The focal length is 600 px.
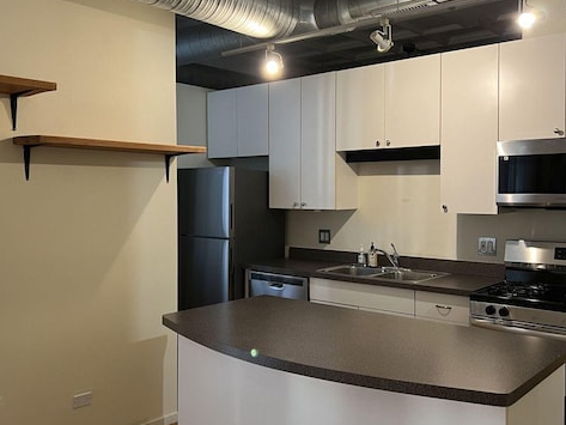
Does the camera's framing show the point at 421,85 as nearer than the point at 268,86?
Yes

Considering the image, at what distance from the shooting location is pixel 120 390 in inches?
140

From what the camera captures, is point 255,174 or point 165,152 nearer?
point 165,152

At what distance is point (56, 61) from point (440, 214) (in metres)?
2.68

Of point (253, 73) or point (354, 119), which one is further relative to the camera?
point (253, 73)

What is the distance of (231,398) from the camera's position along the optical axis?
2333mm

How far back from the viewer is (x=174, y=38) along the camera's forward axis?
373 cm

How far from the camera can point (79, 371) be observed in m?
3.34

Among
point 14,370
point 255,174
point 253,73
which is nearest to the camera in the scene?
point 14,370

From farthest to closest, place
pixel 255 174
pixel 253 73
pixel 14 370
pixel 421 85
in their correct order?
1. pixel 253 73
2. pixel 255 174
3. pixel 421 85
4. pixel 14 370

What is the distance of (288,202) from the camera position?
468 centimetres

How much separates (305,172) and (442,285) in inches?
55.3

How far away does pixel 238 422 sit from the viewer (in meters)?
2.31

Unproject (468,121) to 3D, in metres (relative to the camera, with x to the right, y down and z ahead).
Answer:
(1.13, -0.56, 3.72)

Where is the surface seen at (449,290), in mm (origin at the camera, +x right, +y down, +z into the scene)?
(965, 451, 3549)

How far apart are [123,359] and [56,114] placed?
4.82 ft

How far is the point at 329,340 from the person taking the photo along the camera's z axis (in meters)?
2.21

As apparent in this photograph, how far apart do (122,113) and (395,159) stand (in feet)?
6.58

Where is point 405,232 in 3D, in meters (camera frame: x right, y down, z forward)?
(0.89, 0.15, 4.46)

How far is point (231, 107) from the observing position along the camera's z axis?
16.5ft

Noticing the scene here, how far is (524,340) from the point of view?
2.27 metres

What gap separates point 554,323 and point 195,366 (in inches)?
73.7

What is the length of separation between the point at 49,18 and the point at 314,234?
2.66m
